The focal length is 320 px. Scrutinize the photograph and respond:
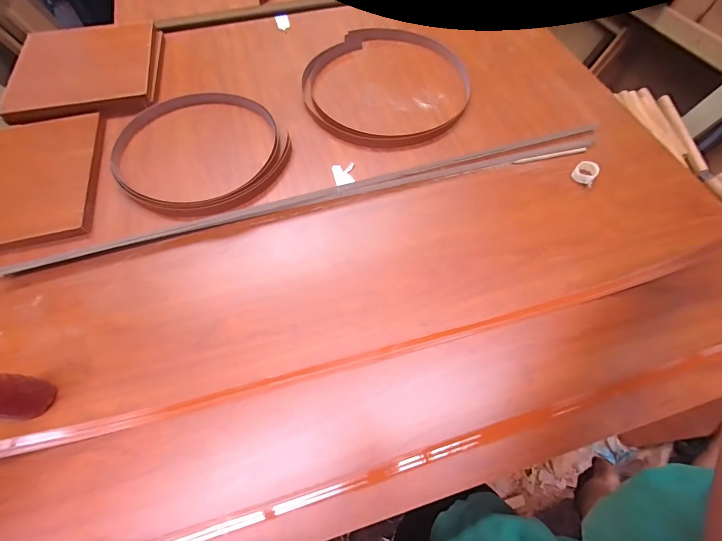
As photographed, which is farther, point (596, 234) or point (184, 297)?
point (596, 234)

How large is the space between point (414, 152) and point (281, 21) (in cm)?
56.2

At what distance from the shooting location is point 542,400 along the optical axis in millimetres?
468

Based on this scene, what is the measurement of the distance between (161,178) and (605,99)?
3.245 ft

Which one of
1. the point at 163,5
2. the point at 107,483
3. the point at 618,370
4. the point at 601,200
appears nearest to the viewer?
the point at 107,483

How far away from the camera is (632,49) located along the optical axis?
4.906 ft

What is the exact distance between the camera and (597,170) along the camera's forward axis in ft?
2.139

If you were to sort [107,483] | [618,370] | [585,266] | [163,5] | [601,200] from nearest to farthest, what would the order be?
[107,483] → [618,370] → [585,266] → [601,200] → [163,5]

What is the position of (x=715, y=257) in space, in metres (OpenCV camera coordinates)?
(0.595, -0.022, 0.538)

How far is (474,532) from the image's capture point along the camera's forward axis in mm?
435

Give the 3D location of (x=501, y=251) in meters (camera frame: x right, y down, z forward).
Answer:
(0.247, -0.033, 0.565)

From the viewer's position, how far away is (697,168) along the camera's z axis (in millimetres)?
1145

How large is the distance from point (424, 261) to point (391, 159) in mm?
223

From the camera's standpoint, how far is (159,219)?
1.863 ft

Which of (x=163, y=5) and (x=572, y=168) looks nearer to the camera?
(x=572, y=168)

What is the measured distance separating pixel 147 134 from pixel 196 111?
4.27 inches

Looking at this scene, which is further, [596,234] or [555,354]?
[596,234]

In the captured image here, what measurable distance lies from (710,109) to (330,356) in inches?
65.34

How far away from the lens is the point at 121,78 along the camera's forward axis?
0.763 m

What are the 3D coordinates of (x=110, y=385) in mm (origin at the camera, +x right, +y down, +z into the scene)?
(-367, 169, 470)

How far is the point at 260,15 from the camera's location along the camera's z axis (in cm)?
85.9

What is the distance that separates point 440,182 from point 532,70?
15.76 inches

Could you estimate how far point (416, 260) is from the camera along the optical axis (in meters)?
0.562
